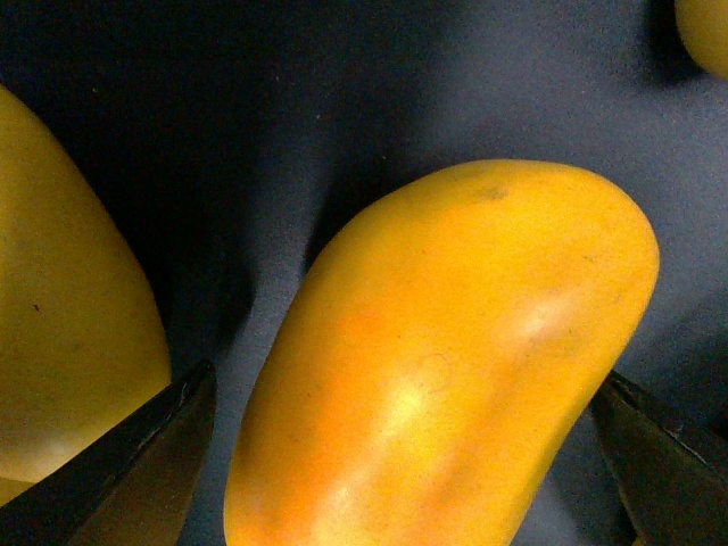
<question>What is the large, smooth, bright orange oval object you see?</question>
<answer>It looks like a ripe mango.</answer>
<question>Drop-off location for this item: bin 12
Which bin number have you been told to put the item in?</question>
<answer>Bin 12</answer>
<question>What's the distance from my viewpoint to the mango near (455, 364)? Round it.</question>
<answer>Approx. 7 cm.</answer>
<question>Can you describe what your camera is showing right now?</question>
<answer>A bright orange-yellow mango lies on a dark surface near my black gripper fingers, with other yellow fruit partly in view around it.</answer>
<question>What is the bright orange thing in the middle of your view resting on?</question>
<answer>On a dark surface</answer>
